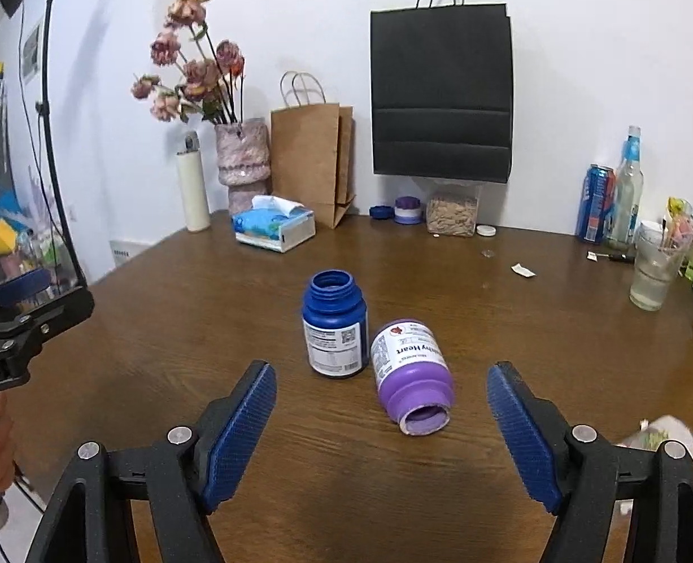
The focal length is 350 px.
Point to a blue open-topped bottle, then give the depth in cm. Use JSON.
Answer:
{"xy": [335, 324], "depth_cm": 30.9}

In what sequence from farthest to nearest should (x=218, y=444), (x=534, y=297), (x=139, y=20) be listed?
(x=139, y=20)
(x=534, y=297)
(x=218, y=444)

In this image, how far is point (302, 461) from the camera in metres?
0.258

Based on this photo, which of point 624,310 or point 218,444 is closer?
point 218,444

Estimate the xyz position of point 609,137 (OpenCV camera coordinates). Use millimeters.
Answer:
(533, -295, 517)

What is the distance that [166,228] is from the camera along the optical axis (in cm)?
110.4

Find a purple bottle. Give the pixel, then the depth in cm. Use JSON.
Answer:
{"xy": [413, 375], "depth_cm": 25.9}

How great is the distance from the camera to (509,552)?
164 mm

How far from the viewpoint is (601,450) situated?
2.25 inches

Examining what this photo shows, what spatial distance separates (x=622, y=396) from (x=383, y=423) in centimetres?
25.0

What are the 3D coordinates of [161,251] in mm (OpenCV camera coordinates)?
(-401, -60, 676)

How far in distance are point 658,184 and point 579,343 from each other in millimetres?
511

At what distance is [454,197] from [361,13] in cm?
45.3

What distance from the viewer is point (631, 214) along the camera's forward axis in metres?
0.524

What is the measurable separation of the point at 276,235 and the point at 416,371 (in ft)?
1.388

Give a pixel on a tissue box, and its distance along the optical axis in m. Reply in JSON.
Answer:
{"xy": [274, 227], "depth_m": 0.611}

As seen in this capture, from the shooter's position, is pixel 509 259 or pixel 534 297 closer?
pixel 534 297

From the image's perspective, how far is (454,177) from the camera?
0.569 meters

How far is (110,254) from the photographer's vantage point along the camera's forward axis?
133.6 centimetres

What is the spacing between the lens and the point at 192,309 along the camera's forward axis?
1.551 feet

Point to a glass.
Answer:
(653, 272)

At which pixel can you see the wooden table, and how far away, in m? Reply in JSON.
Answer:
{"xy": [500, 328], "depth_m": 0.389}
